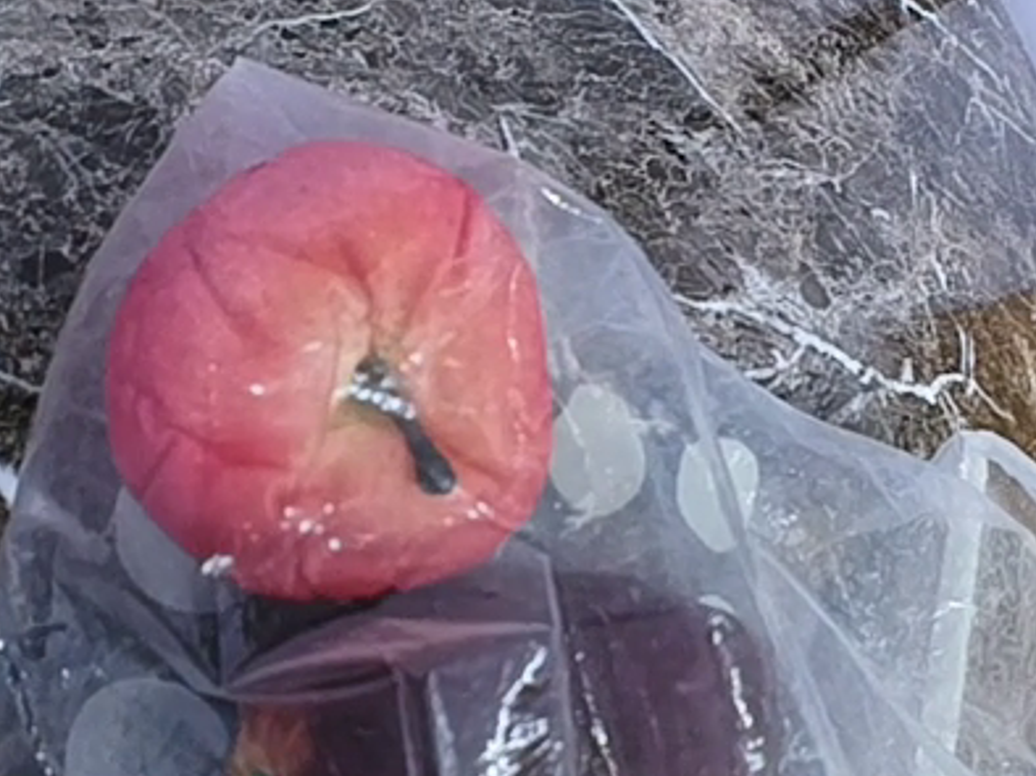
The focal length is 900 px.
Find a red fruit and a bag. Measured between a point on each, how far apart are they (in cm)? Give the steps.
Red fruit: at (332, 390), depth ≈ 10.8 cm
Bag: at (963, 758), depth ≈ 24.8 cm
Offset across the image ≈ 21.4 cm
Depth offset = 24.8 − 10.8 = 14.0 cm
Total distance = √(offset across the image² + depth offset²) = √(21.4² + 14.0²) = 25.6 cm
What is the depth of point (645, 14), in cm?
26.4
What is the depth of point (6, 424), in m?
0.14
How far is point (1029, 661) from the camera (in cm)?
27.4
